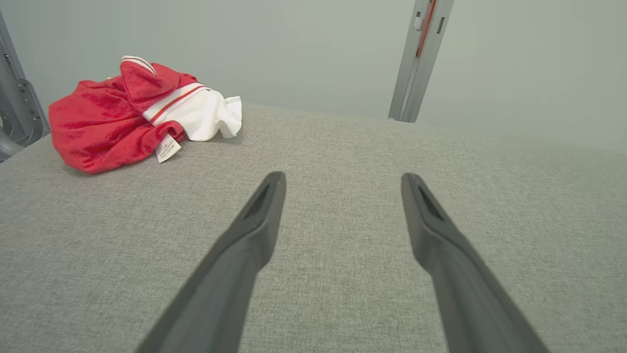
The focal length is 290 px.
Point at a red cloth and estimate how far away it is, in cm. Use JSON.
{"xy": [104, 136], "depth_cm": 27.0}
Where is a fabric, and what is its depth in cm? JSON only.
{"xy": [83, 245], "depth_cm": 20.4}
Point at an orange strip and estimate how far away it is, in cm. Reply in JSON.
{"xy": [183, 96], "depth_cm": 35.6}
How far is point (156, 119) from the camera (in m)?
0.29
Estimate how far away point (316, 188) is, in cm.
27.9
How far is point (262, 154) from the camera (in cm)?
31.8
